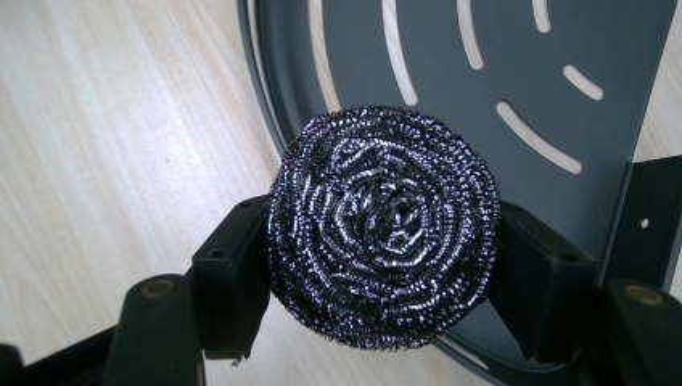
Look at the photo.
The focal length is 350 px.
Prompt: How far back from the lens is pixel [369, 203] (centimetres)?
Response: About 7 cm.

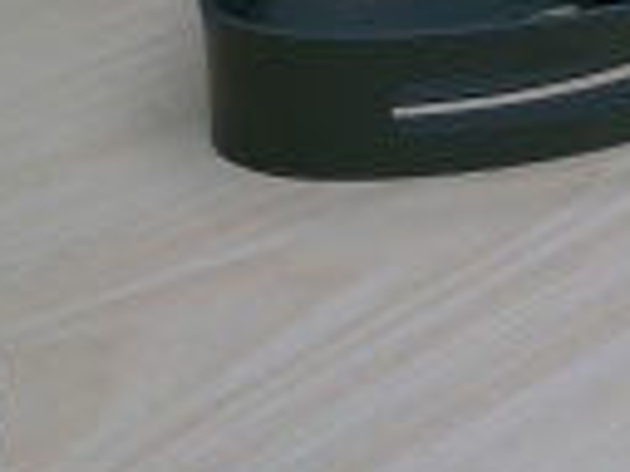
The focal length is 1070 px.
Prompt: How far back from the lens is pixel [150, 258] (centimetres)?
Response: About 26 cm.

